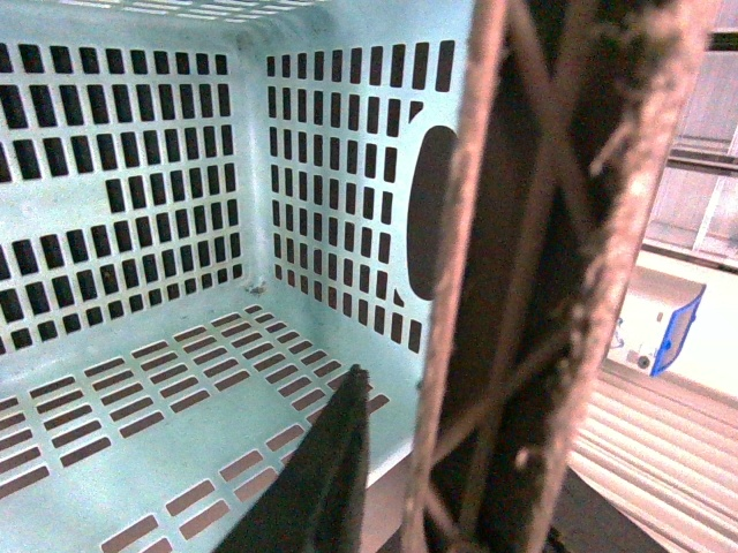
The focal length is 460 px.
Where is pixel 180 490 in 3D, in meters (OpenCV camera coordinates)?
(-0.099, 0.110, 0.240)

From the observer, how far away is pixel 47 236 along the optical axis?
0.871ft

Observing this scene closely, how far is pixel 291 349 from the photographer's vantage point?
0.341 meters

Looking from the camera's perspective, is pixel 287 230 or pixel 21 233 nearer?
pixel 21 233

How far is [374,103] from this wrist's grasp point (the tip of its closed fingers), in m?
0.201

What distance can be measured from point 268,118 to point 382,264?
131 mm

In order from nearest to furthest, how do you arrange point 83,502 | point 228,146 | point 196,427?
point 83,502 < point 196,427 < point 228,146

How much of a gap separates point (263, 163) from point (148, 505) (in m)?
0.230

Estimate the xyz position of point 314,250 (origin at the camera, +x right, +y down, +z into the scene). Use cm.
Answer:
(-3.9, -2.3, 33.7)

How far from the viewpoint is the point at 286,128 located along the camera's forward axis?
31.2cm

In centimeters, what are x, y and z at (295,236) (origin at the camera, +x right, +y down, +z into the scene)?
(-5.4, -3.4, 34.5)

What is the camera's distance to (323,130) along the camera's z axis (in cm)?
29.1

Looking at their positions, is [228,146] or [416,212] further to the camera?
[228,146]

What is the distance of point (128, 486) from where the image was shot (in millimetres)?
238

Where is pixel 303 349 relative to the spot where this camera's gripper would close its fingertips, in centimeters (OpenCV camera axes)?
(-5.7, 2.9, 24.1)

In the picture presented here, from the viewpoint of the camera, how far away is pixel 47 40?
0.773ft

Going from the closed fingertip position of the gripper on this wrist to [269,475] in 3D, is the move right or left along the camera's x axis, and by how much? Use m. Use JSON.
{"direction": "left", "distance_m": 0.063}

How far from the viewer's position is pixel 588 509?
0.215 ft

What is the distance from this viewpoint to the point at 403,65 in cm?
24.0

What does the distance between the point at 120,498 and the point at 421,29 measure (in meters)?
0.281

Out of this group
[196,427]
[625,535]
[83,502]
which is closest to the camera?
[625,535]

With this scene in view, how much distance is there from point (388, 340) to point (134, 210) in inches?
7.39

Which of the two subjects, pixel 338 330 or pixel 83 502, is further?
pixel 338 330

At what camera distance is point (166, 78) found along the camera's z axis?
0.923ft

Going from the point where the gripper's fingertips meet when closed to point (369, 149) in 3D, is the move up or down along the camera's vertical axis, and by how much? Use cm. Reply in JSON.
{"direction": "up", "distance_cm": 10.1}

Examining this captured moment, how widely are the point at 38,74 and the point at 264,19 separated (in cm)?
12.7

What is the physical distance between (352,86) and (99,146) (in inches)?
6.02
